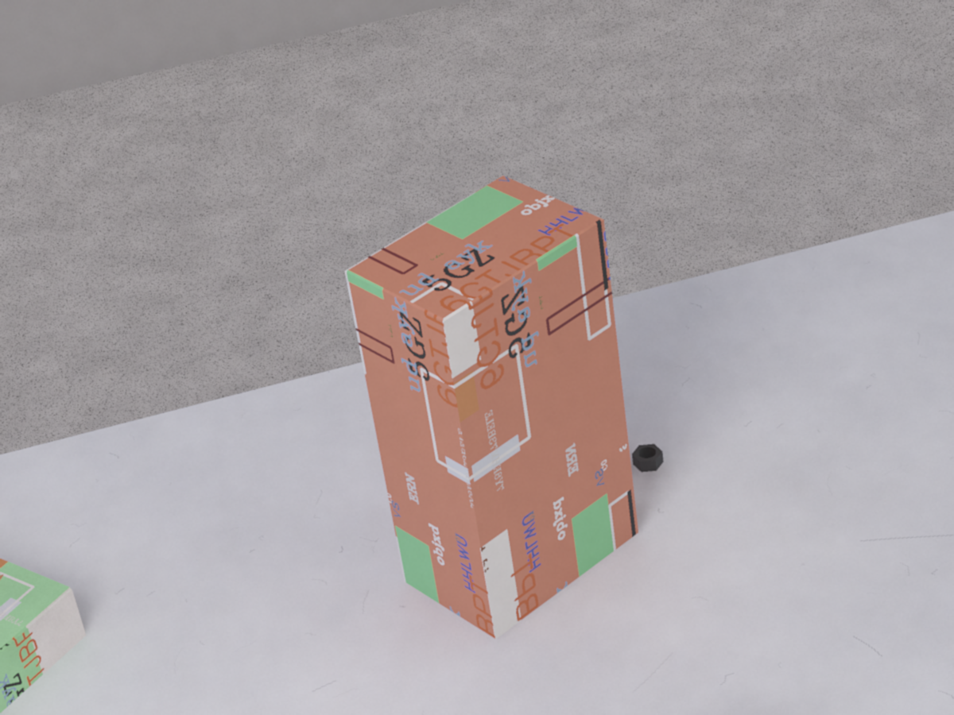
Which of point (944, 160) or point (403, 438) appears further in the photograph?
point (944, 160)

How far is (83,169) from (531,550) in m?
2.248

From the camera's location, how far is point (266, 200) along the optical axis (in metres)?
3.003

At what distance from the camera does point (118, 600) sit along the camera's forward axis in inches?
41.30

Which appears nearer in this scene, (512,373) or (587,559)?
(512,373)

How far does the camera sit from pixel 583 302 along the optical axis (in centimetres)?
95.2

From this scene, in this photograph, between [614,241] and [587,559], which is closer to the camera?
[587,559]

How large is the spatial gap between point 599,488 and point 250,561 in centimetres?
17.4

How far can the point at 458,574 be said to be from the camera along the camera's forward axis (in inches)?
39.00

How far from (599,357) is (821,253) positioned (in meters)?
0.277

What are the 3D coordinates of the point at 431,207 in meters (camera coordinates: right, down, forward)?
(-0.060, -0.195, 2.935)

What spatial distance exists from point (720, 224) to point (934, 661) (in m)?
1.892

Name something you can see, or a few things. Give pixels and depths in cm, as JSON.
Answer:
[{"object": "nut", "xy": [647, 457], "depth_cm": 108.6}]

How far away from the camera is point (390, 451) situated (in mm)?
982

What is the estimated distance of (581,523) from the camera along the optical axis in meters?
1.007

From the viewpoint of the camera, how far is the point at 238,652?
3.312 feet

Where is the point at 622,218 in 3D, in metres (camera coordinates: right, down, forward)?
(0.184, -0.176, 2.855)

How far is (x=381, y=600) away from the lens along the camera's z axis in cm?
102.6
